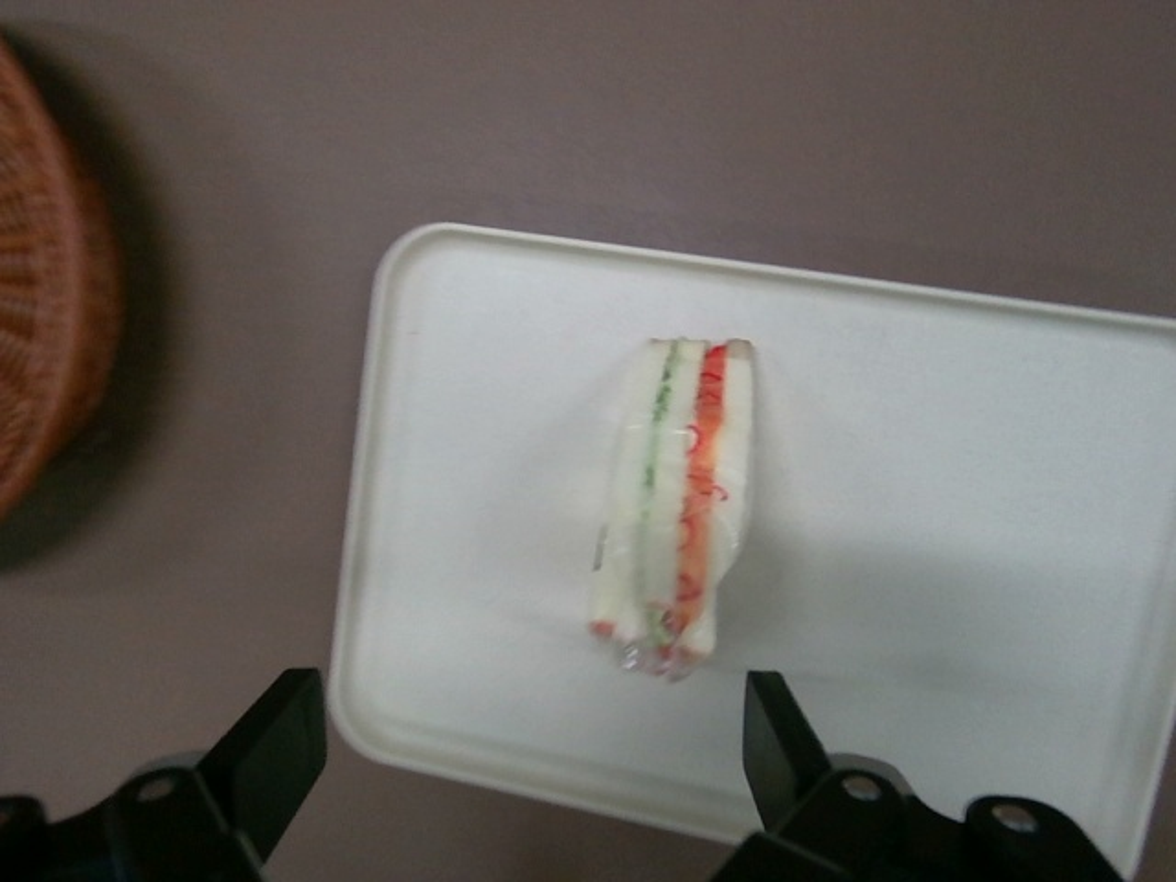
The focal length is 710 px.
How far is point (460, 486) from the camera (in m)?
0.348
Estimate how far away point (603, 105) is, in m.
0.324
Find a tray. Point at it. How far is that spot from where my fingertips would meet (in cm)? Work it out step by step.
Where the fingertips would meet: pixel (540, 678), depth ≈ 16.3 cm
Tray: pixel (956, 531), depth ≈ 31.7 cm
Ahead = object depth - fingertip depth = 31.7 - 16.3 = 15.4 cm
Right of the fingertips ≈ 17.4 cm
Down from the fingertips ≈ -1.6 cm
Total distance = sqrt(ahead^2 + right^2 + down^2) = sqrt(15.4^2 + 17.4^2 + (-1.6)^2) = 23.3 cm
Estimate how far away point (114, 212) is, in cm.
36.1
